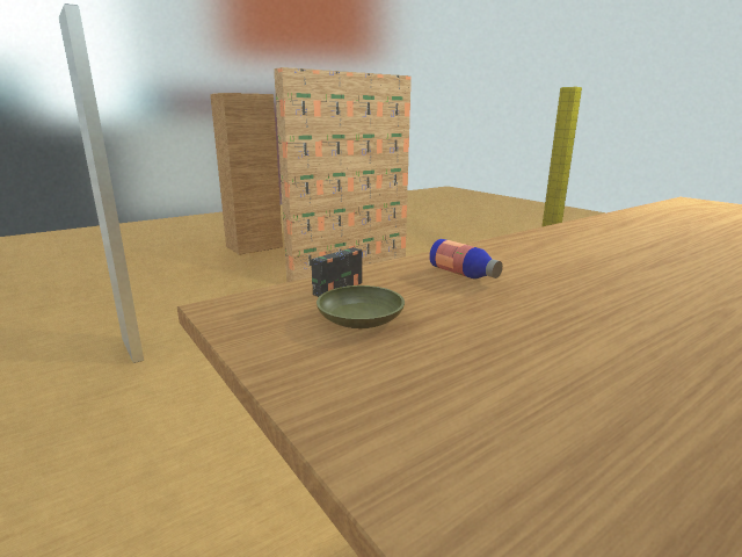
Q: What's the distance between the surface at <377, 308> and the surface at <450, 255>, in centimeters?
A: 20.4
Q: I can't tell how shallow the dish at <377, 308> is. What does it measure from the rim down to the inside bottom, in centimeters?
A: 2.1
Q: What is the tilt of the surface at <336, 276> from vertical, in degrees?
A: 0
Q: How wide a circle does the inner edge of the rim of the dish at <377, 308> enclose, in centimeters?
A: 11.6
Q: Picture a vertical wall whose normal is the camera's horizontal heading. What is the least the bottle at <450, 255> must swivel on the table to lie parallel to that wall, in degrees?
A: 50
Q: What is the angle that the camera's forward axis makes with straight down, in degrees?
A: 70
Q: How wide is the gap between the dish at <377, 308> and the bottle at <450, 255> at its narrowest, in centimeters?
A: 16.8
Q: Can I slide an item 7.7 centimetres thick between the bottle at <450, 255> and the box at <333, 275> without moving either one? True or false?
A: true
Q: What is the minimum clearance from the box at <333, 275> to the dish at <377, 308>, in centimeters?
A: 2.8
